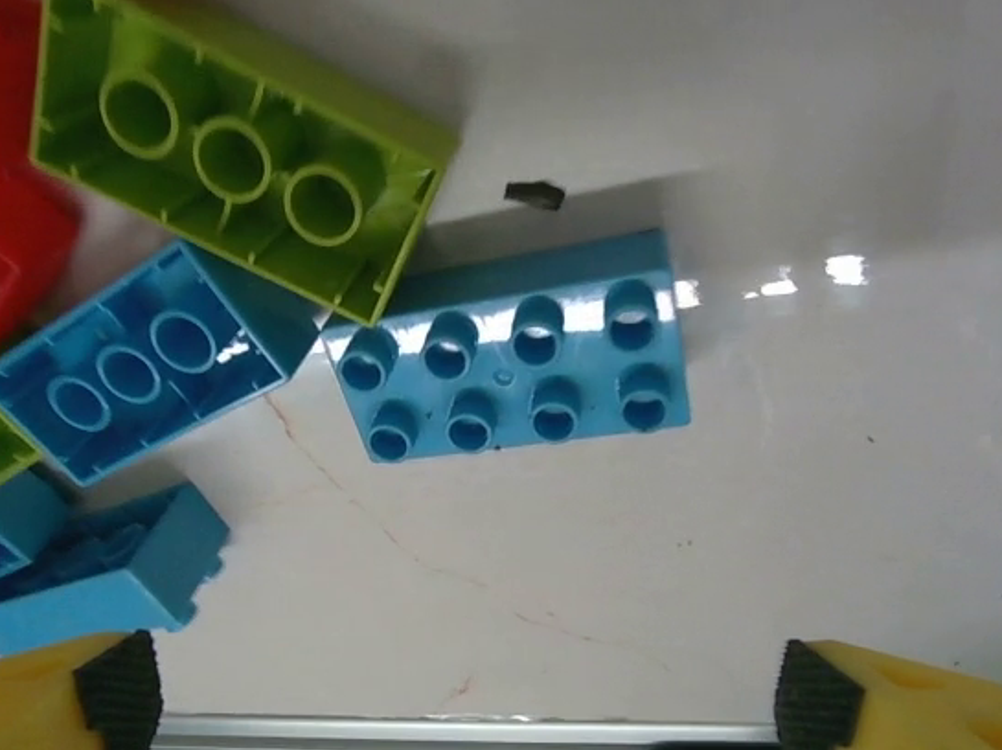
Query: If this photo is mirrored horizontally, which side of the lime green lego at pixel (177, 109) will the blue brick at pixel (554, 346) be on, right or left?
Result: Left
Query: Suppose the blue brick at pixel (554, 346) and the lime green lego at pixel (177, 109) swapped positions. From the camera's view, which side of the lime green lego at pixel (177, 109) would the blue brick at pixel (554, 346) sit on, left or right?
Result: Left
